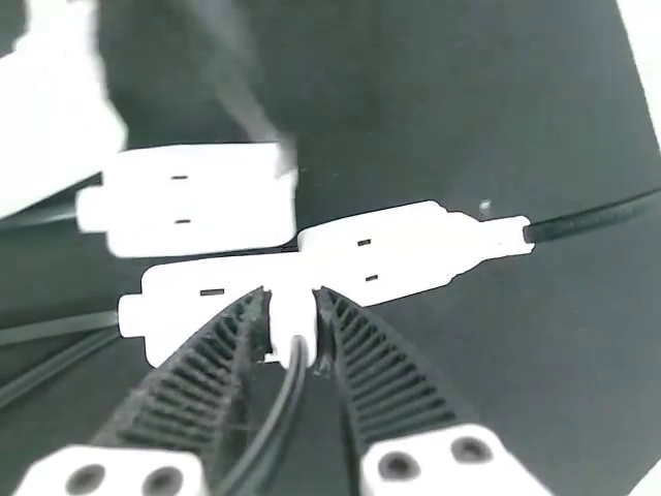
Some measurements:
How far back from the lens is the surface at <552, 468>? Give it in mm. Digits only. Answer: 253
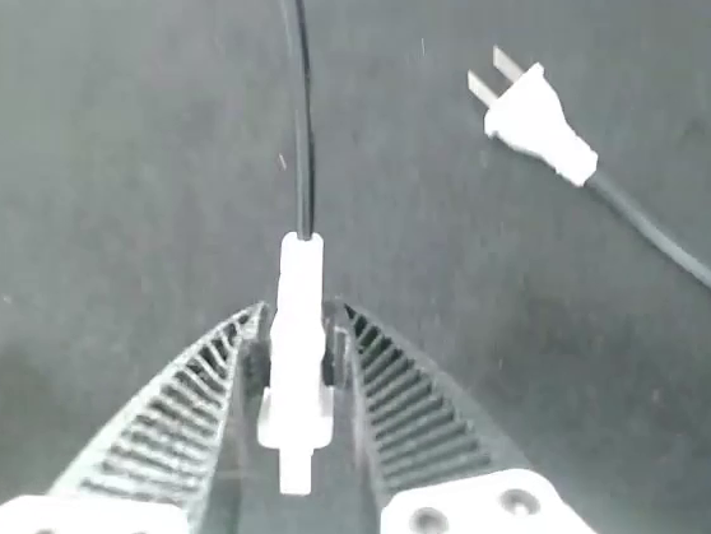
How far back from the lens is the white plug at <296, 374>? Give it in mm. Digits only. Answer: 123
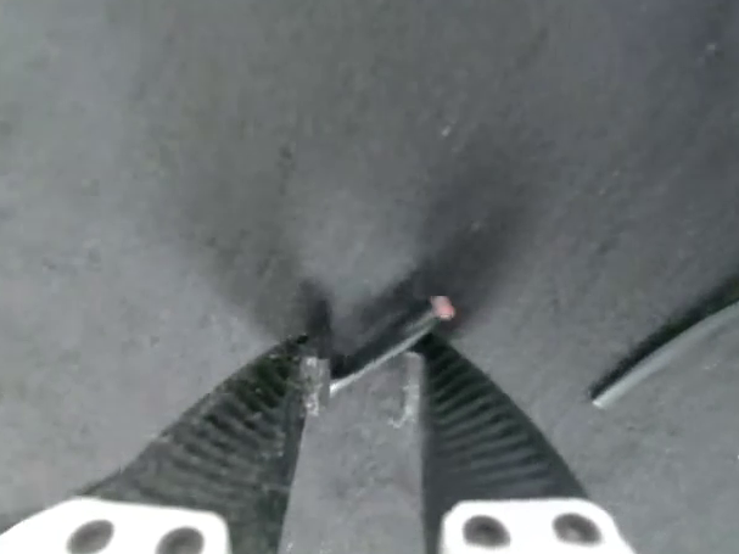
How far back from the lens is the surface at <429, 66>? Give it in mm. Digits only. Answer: 86
